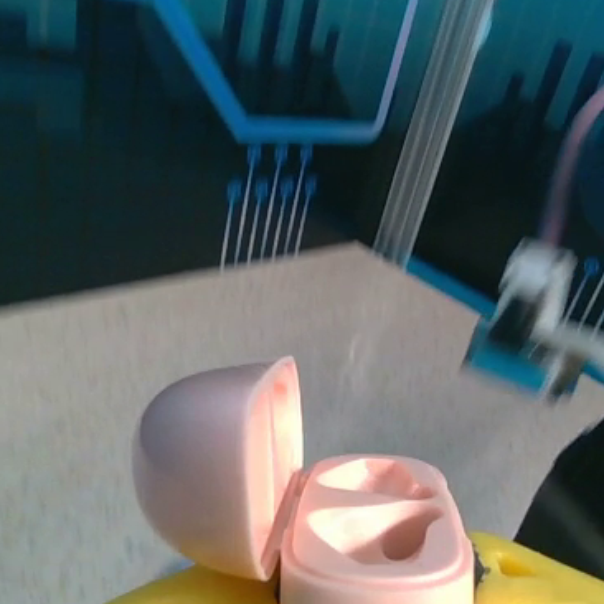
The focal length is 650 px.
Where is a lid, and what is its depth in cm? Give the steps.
Position in the image: (221, 436)
Edge pixels: (218, 370), (218, 570)
Size in the image = 570 - 370 = 200 px
Actual size ≈ 2.2 cm
Distance from the camera = focal length * actual size / size in the image = 650 * 2.2 / 200 = 7.2 cm
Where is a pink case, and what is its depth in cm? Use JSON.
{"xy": [368, 538], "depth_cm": 7.1}
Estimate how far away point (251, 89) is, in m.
0.59
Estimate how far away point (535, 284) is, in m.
0.23
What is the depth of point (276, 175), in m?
0.67
